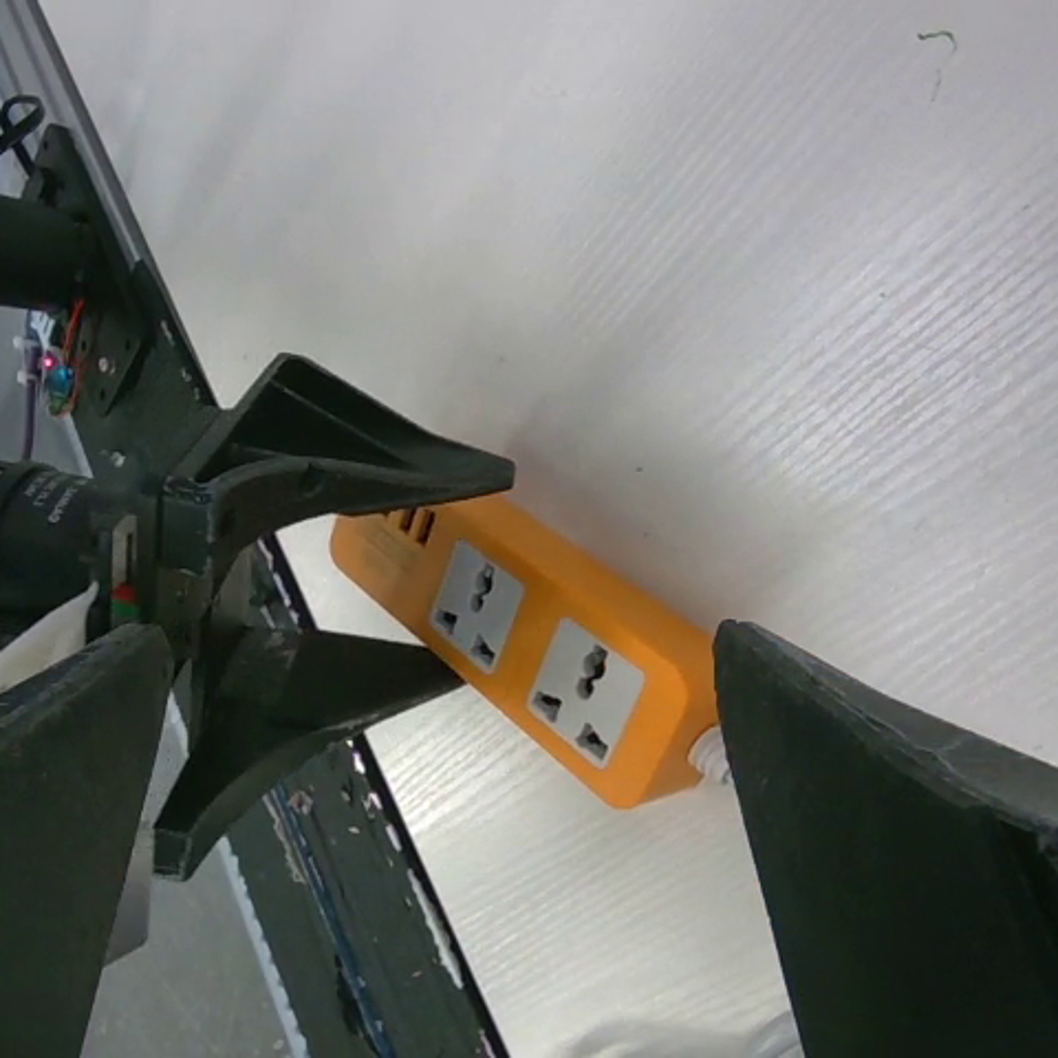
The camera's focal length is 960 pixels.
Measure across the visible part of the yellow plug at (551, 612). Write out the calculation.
Actual size ≈ 5.5 cm
Edge pixels: (483, 691), (596, 562)
Apparent size = sqrt((596 - 483)^2 + (691 - 562)^2) = 171 px
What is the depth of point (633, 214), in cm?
29.9
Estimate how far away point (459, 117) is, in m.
0.353
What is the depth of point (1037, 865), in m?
0.068
